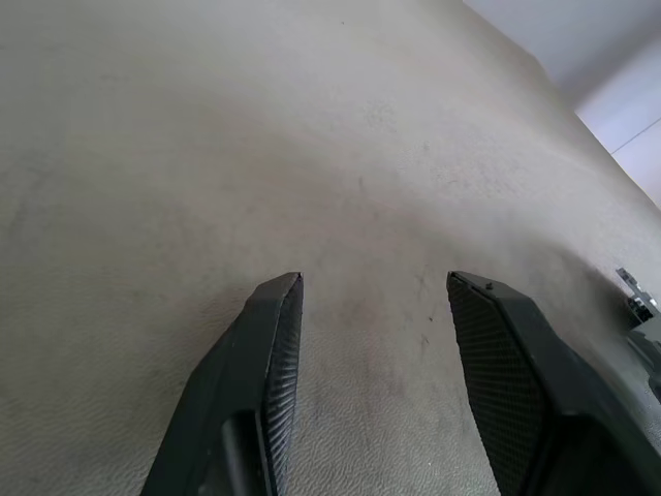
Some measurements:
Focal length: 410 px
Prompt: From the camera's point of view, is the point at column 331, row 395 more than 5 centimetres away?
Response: Yes

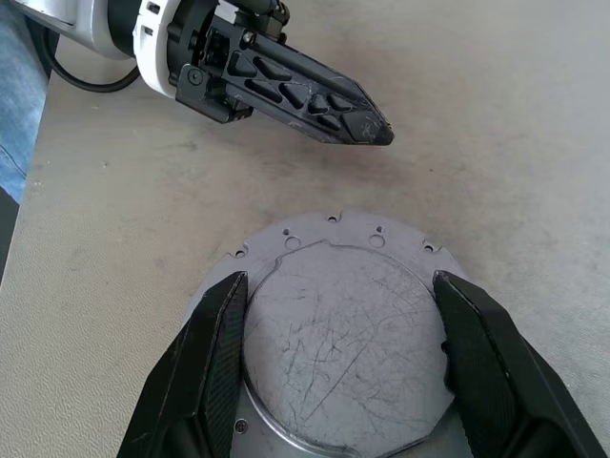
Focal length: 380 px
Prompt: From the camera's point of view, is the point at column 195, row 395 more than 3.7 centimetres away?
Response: Yes

